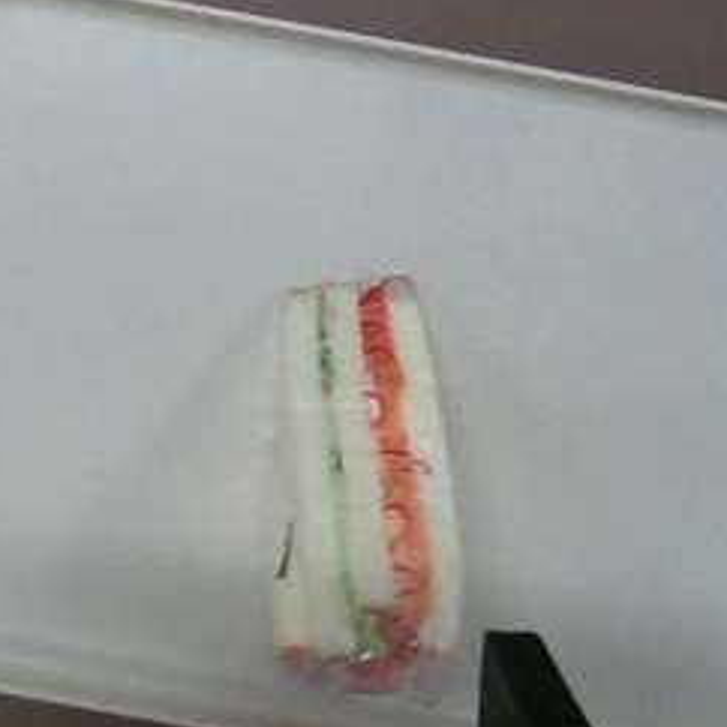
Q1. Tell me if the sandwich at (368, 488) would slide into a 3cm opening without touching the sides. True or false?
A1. false

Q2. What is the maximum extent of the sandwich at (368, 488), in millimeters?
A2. That's around 144mm.

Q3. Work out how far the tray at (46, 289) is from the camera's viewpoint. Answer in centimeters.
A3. Approximately 44.0cm.

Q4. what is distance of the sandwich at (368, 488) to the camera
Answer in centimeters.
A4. Around 38.2cm.

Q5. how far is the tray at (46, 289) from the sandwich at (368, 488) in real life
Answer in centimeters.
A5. 14.4cm

